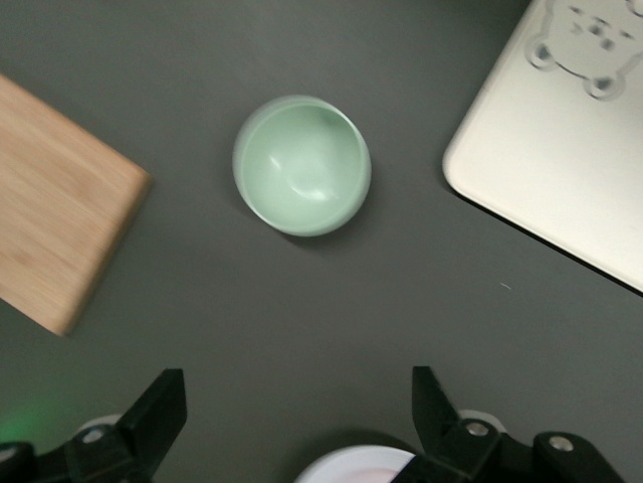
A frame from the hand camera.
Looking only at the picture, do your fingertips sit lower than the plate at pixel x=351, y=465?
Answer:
No.
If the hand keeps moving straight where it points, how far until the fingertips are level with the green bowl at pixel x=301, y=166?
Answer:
The green bowl at pixel x=301, y=166 is 29.6 cm ahead.
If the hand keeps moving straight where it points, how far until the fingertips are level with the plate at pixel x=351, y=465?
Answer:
The plate at pixel x=351, y=465 is 26.8 cm ahead.
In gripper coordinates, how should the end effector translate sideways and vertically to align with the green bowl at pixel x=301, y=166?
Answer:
Move 1.6 cm left and 12.8 cm up.
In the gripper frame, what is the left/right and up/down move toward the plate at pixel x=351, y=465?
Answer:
Move the gripper 4.1 cm right and 21.7 cm down.
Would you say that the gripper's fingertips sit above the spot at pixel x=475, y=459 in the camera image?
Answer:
Yes.
